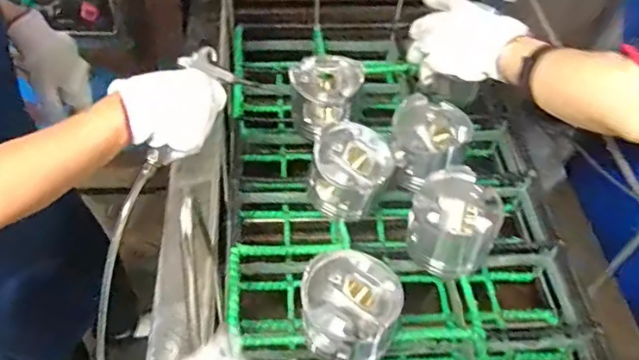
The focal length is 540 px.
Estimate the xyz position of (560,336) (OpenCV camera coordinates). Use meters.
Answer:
(0.335, 0.218, 0.757)

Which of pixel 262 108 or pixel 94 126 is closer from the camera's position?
pixel 94 126

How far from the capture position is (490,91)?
0.971 meters

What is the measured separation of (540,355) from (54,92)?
2.632 feet

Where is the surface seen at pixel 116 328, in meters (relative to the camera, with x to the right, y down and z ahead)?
(-0.424, 0.310, 1.097)

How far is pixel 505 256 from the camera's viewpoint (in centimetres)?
85.2

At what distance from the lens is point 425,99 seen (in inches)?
32.64

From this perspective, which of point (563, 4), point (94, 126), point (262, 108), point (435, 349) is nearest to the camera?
point (94, 126)

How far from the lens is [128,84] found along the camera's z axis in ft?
1.957

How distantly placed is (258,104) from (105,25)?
0.419 m

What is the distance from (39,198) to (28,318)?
19.90 inches

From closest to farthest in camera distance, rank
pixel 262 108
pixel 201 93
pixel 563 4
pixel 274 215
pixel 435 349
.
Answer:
1. pixel 201 93
2. pixel 435 349
3. pixel 274 215
4. pixel 262 108
5. pixel 563 4

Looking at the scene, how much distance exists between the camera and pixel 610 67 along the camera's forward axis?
590mm

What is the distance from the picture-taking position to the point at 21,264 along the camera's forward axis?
33.29 inches

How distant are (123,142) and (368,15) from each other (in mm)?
996

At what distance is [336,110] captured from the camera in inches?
33.94

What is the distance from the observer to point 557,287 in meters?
0.808

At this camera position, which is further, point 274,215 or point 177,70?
point 274,215

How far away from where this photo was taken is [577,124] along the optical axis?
62.5 cm

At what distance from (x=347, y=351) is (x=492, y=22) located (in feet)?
1.674

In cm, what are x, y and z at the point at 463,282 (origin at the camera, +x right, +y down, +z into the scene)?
(19.6, 14.1, 73.9)

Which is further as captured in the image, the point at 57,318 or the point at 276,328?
the point at 57,318

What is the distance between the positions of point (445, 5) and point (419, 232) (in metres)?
0.340
